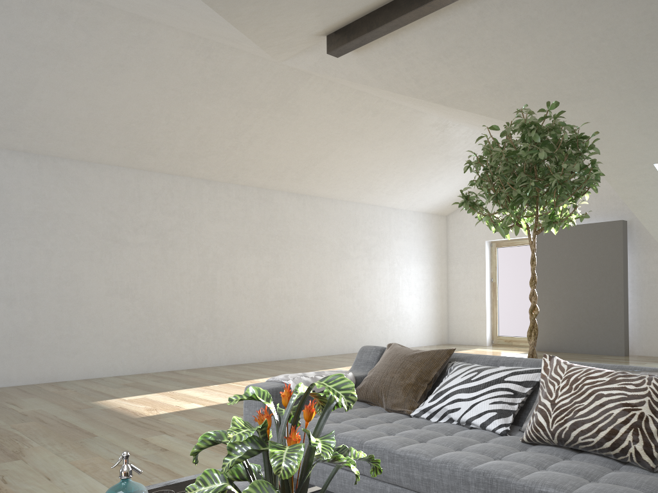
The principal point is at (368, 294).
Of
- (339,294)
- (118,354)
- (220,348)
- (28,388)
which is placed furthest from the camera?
(339,294)

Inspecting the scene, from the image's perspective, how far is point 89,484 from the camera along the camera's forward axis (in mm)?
3035

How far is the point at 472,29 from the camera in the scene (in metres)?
5.28

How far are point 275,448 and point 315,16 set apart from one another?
15.1 ft

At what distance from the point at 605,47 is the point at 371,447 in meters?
4.49

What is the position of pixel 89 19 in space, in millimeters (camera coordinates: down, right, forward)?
(-2550, -2591, 5299)

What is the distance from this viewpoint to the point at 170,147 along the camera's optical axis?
7468mm

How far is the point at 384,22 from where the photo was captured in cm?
520

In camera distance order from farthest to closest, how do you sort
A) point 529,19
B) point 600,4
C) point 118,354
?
point 118,354 → point 529,19 → point 600,4

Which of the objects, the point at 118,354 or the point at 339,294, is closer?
the point at 118,354

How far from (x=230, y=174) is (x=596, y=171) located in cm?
659

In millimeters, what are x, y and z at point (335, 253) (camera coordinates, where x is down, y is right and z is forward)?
(-722, -582, 10146)

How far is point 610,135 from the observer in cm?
621

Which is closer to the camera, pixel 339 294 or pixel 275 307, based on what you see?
pixel 275 307

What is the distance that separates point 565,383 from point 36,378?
21.9 feet

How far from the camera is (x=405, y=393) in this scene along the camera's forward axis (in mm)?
2826

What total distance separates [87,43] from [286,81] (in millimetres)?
2179

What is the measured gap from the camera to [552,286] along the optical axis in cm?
1024

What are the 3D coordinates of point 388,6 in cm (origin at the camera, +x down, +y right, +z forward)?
(-261, 18, 517)

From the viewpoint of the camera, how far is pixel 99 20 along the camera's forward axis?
17.5 feet

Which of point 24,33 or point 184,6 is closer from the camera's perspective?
point 184,6

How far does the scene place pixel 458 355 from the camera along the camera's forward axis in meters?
2.99

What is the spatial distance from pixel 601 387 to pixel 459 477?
2.01 feet
